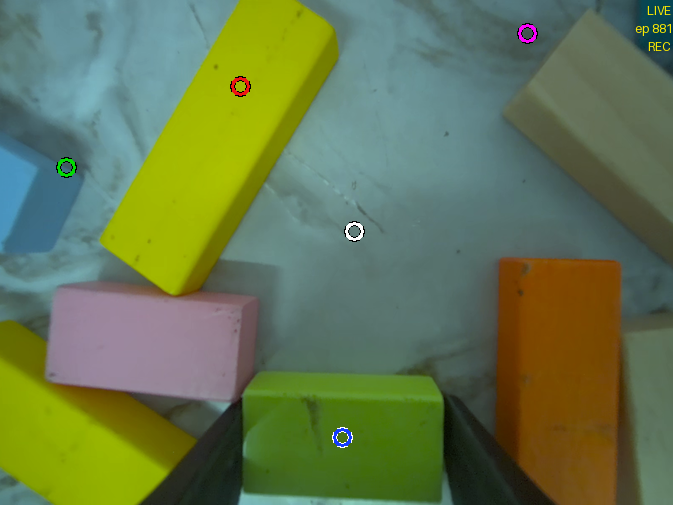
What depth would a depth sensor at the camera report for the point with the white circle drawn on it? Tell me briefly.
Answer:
3.8 in, roughly.
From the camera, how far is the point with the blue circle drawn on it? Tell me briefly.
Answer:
Looks like 3.2 in.
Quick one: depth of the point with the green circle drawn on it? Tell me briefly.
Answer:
4.1 in from the camera.
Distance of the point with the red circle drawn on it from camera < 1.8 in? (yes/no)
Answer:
no
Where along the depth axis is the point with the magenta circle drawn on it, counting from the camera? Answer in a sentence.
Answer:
It's 3.6 in away.
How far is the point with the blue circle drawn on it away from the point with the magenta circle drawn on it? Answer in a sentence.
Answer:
I get 5.3 in.
